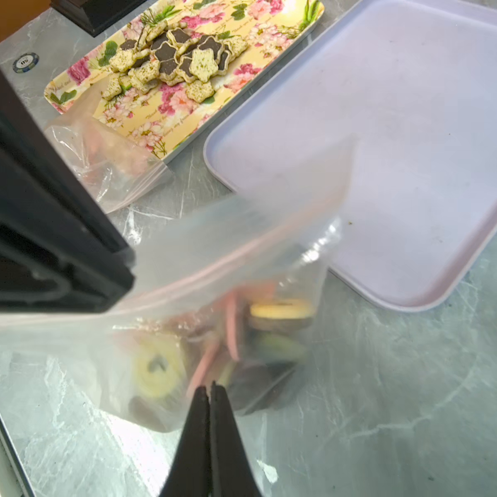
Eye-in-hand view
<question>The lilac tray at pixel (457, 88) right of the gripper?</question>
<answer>Yes</answer>
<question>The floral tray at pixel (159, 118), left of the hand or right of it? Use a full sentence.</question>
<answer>With respect to the fingers, the floral tray at pixel (159, 118) is located on the left.</answer>
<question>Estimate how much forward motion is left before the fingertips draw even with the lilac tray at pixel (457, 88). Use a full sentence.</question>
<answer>The axial distance from the jaws to the lilac tray at pixel (457, 88) is 22.6 cm.</answer>
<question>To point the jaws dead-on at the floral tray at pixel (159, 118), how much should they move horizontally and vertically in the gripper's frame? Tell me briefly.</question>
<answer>Shift 5.9 cm left and 6.5 cm up.</answer>
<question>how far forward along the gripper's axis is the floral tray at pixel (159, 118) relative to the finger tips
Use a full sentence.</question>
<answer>Counting only the direction the gripper points, the floral tray at pixel (159, 118) is ahead of the jaw tips by 26.8 cm.</answer>
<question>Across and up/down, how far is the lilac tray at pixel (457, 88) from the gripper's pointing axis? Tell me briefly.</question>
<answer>Shift 22.5 cm right and 9.2 cm up.</answer>
